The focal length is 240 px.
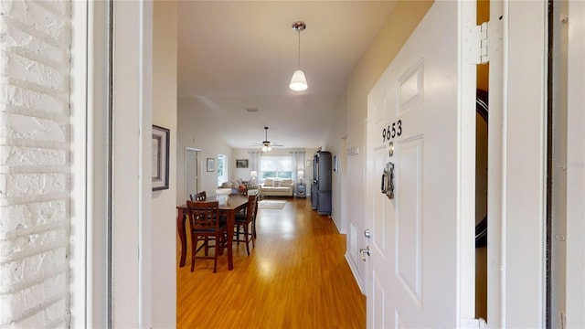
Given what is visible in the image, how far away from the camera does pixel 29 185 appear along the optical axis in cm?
38

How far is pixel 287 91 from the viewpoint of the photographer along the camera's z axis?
4.25 meters

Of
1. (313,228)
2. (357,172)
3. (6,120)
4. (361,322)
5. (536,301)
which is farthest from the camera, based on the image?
(313,228)

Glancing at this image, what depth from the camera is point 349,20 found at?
2.06 meters

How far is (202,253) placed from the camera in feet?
11.9

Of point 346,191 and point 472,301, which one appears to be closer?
point 472,301

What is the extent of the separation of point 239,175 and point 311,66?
8.63 m

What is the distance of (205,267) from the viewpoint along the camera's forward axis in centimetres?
313

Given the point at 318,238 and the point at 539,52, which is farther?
the point at 318,238

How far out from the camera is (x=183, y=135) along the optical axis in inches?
245

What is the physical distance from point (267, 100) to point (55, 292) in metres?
5.09

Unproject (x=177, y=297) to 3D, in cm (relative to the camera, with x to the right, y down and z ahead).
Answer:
(-118, 137, 242)

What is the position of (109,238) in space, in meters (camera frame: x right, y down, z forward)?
(-0.37, 0.15, 0.47)

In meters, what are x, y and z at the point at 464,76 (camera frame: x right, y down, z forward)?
(0.41, -0.21, 0.55)

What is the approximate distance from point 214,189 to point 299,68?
664 centimetres

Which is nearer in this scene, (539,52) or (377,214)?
(539,52)

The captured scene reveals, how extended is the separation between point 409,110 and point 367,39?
6.27 feet

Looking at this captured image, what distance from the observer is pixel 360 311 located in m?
2.18

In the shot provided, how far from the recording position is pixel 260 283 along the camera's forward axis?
270 centimetres

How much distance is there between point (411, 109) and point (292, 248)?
3.43 m

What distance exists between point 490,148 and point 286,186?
9.89m

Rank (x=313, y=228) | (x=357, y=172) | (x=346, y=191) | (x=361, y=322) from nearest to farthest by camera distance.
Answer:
(x=361, y=322) < (x=357, y=172) < (x=346, y=191) < (x=313, y=228)

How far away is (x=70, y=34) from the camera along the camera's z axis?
418mm
